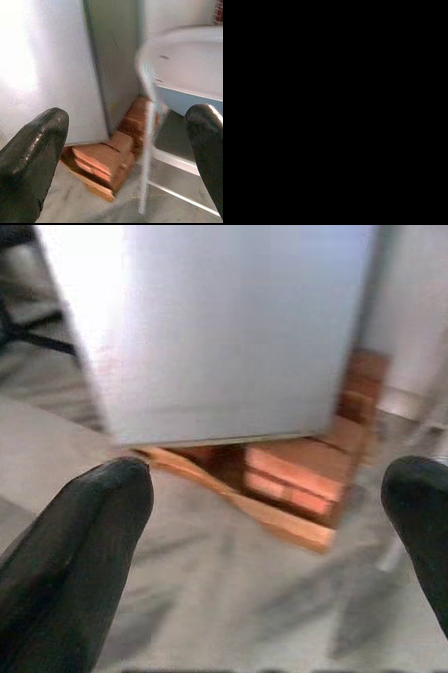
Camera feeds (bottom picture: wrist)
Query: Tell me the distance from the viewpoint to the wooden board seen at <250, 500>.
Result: 86.6 centimeters
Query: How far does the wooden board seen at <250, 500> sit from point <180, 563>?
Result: 20.9 centimeters
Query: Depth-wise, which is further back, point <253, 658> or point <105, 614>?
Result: Point <253, 658>
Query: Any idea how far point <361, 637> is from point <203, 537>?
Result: 38.5 centimeters
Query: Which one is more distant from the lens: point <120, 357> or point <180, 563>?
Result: Point <180, 563>
